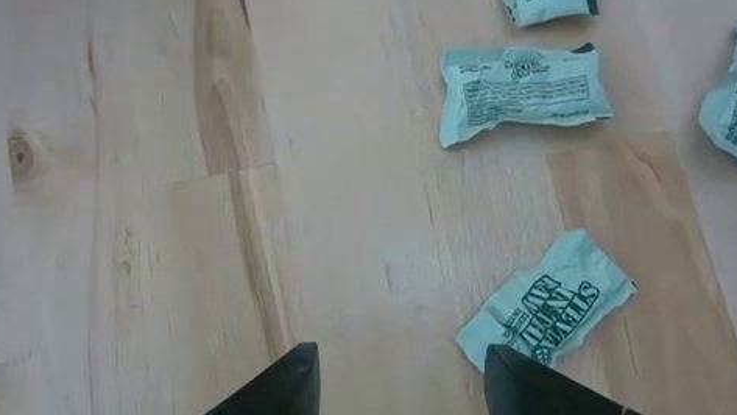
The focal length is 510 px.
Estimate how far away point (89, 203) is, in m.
0.165
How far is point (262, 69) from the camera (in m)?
0.171
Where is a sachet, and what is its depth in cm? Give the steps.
Location: (547, 298)
Opposite edges: (512, 278), (574, 347)
Span in pixels = √((574 − 512)² + (347 − 278)²) = 93 px
True span ≈ 2.8 cm
Distance = focal length × true span / span in pixels = 510 × 2.8 / 93 = 15.4 cm
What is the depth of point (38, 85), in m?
0.171
